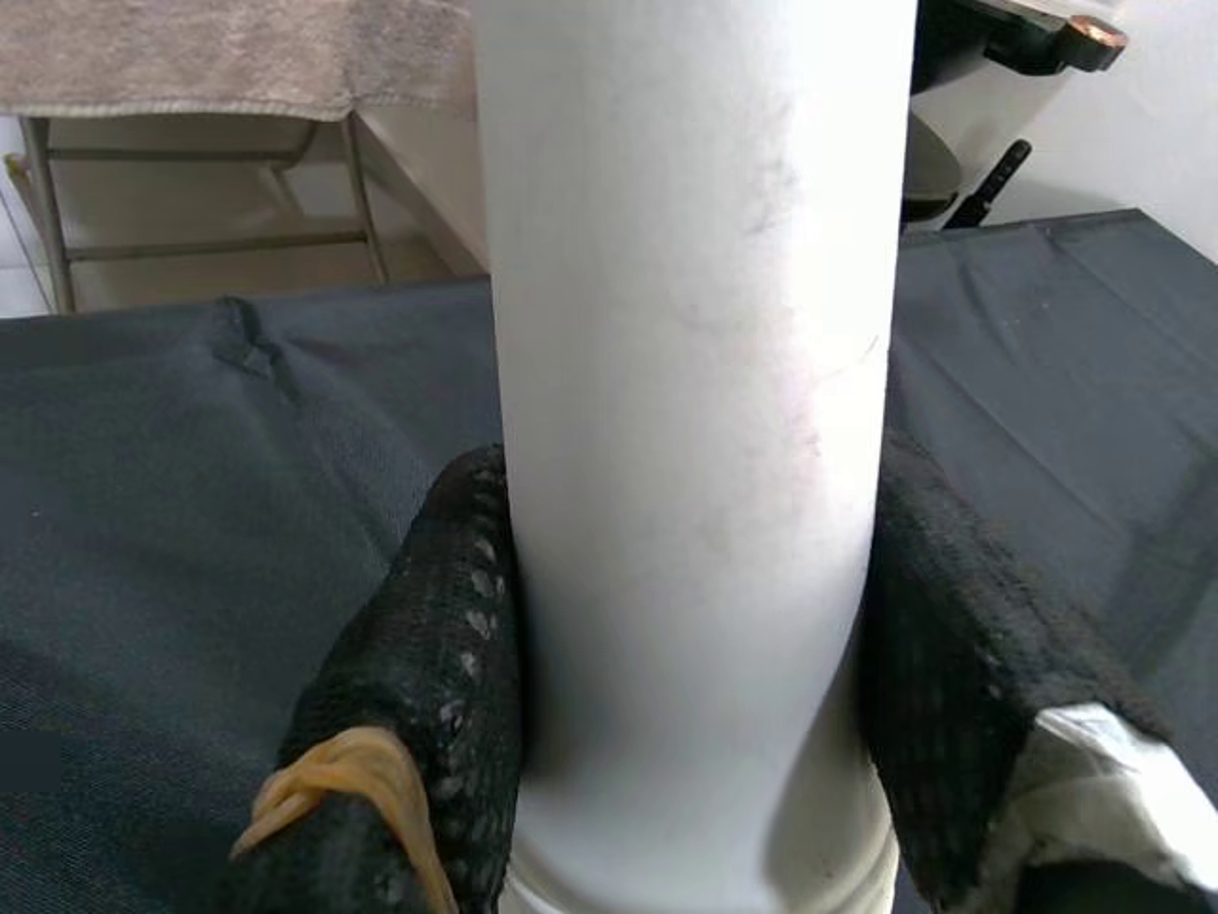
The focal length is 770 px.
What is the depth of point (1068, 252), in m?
0.515
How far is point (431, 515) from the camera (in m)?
0.074
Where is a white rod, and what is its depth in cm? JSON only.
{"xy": [695, 157], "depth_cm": 5.4}
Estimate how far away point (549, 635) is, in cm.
7.1
